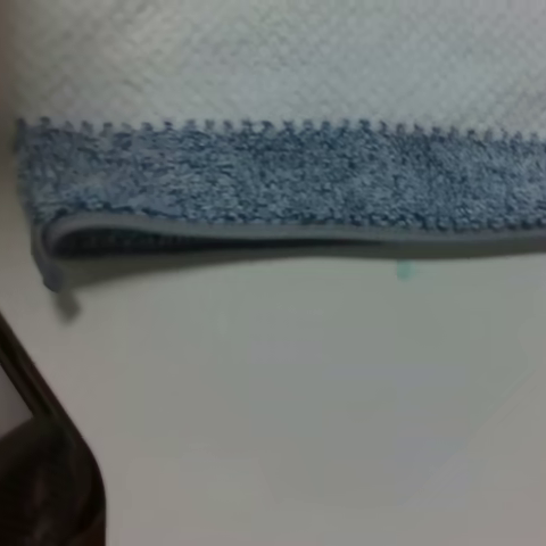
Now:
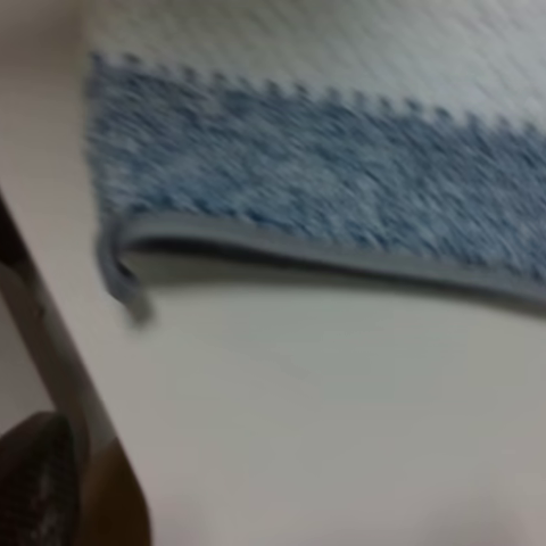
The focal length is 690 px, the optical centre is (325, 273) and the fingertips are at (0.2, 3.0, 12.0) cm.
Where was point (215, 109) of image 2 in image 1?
[108, 146]
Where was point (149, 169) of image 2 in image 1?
[67, 187]
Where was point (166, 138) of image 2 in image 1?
[76, 168]
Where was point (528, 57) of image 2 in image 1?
[313, 80]
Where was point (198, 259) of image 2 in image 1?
[110, 260]
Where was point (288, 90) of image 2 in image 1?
[158, 126]
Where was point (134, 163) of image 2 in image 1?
[55, 184]
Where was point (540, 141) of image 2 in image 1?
[334, 131]
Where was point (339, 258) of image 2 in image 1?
[211, 232]
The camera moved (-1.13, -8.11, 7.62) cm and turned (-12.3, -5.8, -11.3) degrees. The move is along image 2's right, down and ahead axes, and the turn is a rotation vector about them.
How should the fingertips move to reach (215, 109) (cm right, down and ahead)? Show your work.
Same point in image 1: (108, 146)
Lens distortion: small
Without the rotation = (108, 146) rotated by (12.3, 5.8, 11.3) degrees = (215, -46)
Disparity in y = -46 - 109 = -155 px
Pixels from centre = -46 - 273 = -319 px
Depth = (focal length * move down - pixels from centre * move ahead) / disparity = (690 * (-8.11) - (-319) * 7.62) / (-155) = (-5595.9 - (-2430.78)) / (-155) = -3165.12 / (-155) = 20.4 cm
Right of the camera = (x - centre x) * depth / focal length = (215 - 325) * 20.4 / 690 = -3.3 cm
Down from the camera = (y - centre y) * depth / focal length = (109 - 273) * 20.4 / 690 = -4.8 cm
Offset = (right, down, depth) - fingertips = (-3.3, -4.8, 20.4) - (0.2, 3.0, 12.0) = (-3.5, -7.8, 8.4) cm
Is that point where the fingertips would close? no
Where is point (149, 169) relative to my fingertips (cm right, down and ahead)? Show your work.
Same point in image 1: (67, 187)
Lens distortion: small
Without the rotation = (67, 187) rotated by (12.3, 5.8, 11.3) degrees = (168, -9)
Disparity in y = -9 - 169 = -178 px
Pixels from centre = -9 - 273 = -282 px
Depth = (focal length * move down - pixels from centre * move ahead) / disparity = (690 * (-8.11) - (-282) * 7.62) / (-178) = (-5595.9 - (-2148.84)) / (-178) = -3447.06 / (-178) = 19.4 cm
Right of the camera = (x - centre x) * depth / focal length = (149 - 325) * 19.4 / 690 = -4.9 cm
Down from the camera = (y - centre y) * depth / focal length = (169 - 273) * 19.4 / 690 = -2.9 cm
Offset = (right, down, depth) - fingertips = (-4.9, -2.9, 19.4) - (0.2, 3.0, 12.0) = (-5.1, -5.9, 7.4) cm
Is that point where the fingertips would close? no
